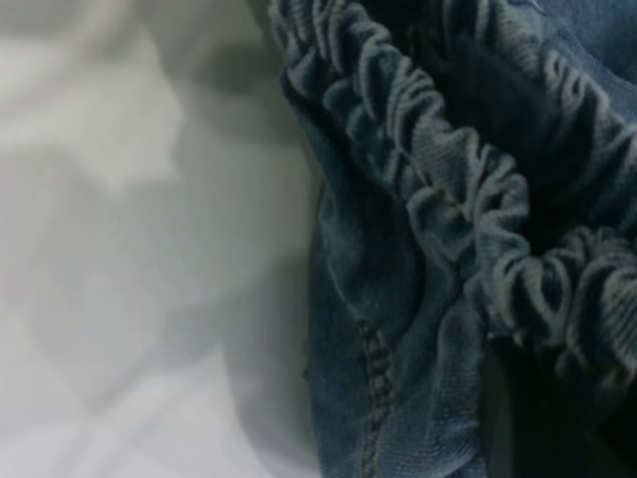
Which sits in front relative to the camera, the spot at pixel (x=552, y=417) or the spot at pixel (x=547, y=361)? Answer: spot at pixel (x=552, y=417)
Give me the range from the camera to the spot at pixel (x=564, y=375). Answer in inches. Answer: 4.4
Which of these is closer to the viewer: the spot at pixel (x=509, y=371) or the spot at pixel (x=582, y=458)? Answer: spot at pixel (x=582, y=458)
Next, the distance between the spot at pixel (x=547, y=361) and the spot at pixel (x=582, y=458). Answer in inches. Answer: 1.3
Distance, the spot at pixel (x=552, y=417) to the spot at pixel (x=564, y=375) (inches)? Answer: 0.8
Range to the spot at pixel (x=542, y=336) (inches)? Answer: 4.6
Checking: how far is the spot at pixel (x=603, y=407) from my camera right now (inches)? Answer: 4.0
